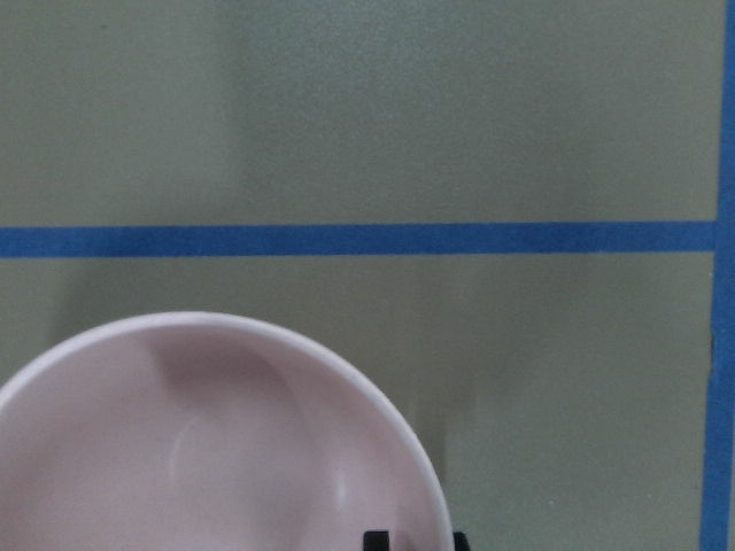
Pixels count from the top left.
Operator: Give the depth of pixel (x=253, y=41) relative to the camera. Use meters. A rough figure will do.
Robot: about 0.17 m
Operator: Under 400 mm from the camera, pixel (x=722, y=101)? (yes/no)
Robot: yes
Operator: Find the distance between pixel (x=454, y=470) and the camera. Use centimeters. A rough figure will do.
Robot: about 19 cm
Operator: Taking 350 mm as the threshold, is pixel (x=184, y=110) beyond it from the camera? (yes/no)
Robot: no
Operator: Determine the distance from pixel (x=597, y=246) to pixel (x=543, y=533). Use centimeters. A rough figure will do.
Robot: about 10 cm
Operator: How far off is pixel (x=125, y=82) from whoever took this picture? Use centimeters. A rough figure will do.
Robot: about 17 cm
